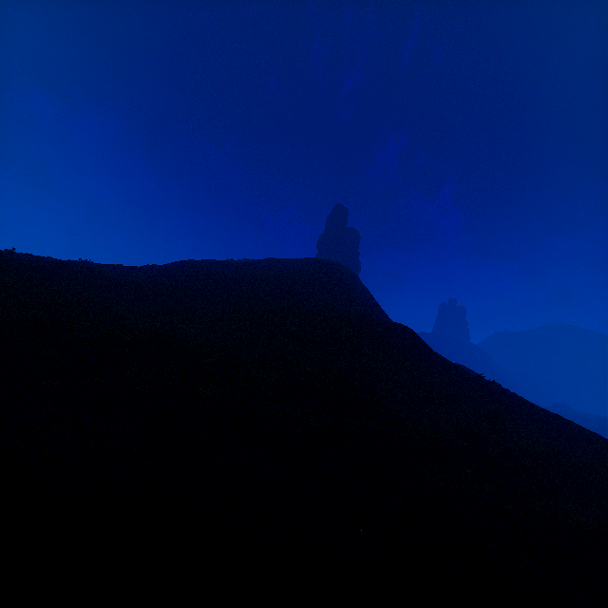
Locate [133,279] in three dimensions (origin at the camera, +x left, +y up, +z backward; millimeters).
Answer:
(16556, 2352, -29516)

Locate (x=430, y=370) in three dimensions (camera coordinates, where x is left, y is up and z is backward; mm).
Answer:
(-10977, -5797, -26312)

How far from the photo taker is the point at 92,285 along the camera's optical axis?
24484 mm

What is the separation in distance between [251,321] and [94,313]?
10.6m

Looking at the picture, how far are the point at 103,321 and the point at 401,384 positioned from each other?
20.8 metres

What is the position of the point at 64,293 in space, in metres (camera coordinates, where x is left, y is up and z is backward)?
(16.41, 0.75, -20.80)

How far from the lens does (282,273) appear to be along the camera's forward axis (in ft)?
133

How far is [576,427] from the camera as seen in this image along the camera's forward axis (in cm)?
2445

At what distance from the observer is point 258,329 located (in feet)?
76.0

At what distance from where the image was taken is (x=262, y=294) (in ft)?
106

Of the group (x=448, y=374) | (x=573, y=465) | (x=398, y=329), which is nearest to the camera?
(x=573, y=465)

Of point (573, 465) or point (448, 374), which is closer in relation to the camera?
point (573, 465)

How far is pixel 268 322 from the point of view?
24453 millimetres

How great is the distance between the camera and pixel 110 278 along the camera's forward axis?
2733 cm

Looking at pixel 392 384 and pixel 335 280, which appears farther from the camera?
pixel 335 280

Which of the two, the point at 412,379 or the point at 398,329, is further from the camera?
the point at 398,329

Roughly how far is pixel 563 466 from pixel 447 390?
8124 millimetres

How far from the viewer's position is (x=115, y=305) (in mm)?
23438

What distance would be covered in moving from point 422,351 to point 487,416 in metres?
7.00

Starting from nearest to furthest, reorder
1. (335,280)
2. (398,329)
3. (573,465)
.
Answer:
(573,465) < (398,329) < (335,280)

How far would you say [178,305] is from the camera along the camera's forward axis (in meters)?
27.0

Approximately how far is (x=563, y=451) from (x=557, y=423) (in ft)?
19.5

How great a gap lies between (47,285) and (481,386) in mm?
34020
